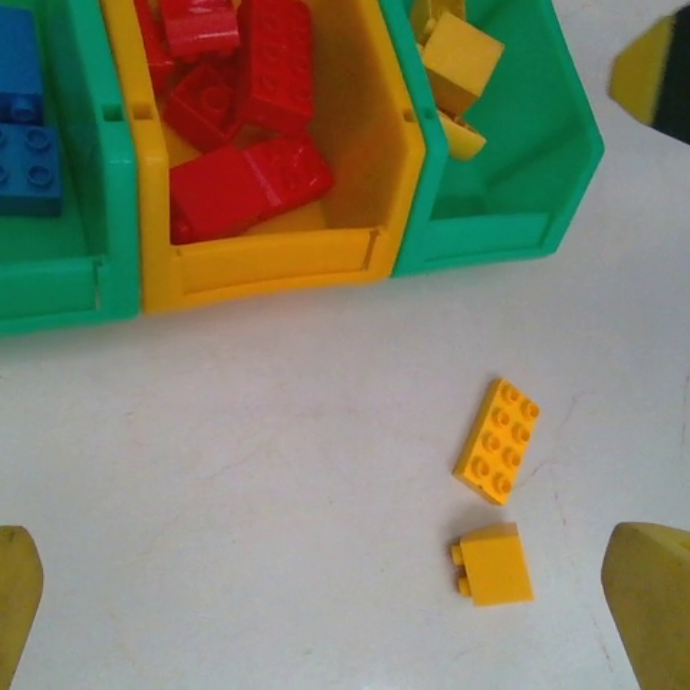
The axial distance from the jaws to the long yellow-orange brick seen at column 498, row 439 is eighteen centimetres.
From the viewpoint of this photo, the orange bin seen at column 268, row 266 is twenty-four centimetres away.
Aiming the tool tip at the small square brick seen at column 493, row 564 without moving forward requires nine centimetres to the right and fifteen centimetres down.
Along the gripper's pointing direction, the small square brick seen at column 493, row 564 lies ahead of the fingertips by thirteen centimetres.
